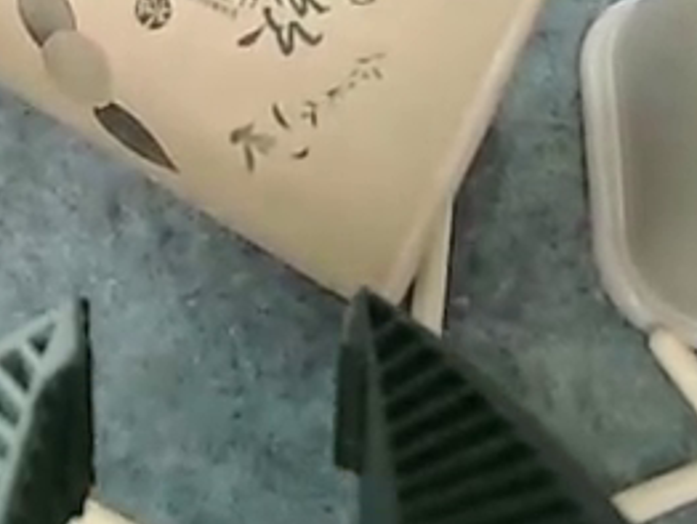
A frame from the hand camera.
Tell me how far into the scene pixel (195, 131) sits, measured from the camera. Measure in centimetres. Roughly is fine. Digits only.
17
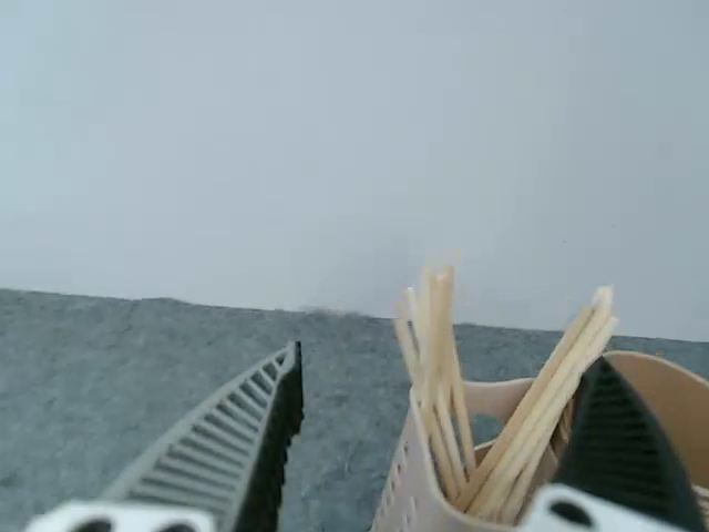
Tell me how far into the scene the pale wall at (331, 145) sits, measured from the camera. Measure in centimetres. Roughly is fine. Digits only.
41
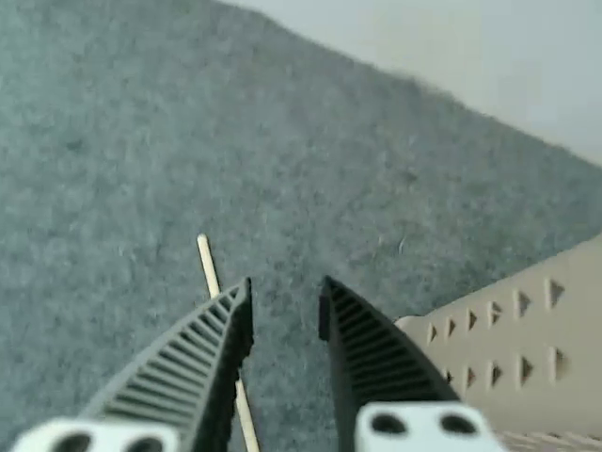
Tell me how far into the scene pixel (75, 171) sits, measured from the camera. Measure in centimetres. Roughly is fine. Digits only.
27
